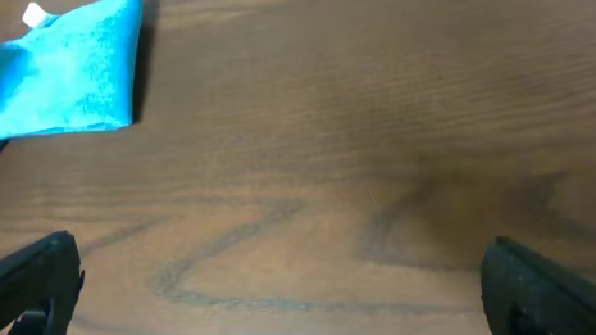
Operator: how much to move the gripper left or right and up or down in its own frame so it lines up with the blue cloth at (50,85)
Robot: It's 18.8 centimetres left and 4.8 centimetres down in the gripper's frame.
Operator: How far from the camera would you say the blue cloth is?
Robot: Close to 34.2 centimetres.
